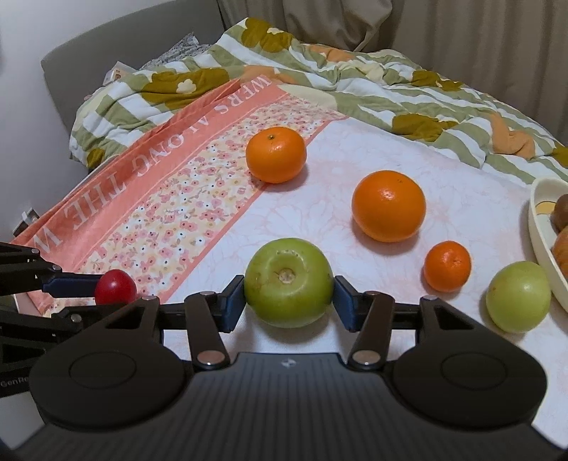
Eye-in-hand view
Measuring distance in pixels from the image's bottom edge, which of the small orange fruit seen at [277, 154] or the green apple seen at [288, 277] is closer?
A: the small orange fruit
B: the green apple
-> B: the green apple
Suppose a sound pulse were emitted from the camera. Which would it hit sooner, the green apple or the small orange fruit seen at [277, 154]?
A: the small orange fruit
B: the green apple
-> B: the green apple
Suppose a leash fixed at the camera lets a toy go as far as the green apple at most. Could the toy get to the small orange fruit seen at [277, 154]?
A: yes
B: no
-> B: no
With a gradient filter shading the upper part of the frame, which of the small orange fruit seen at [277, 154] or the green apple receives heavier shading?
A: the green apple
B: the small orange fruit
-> B: the small orange fruit
